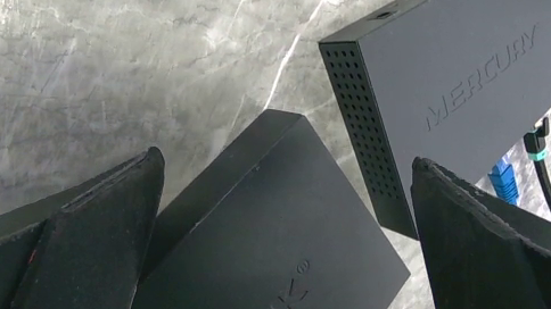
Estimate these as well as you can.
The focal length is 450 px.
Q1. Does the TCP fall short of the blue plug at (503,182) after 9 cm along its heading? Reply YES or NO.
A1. NO

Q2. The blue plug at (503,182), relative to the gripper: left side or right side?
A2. Right

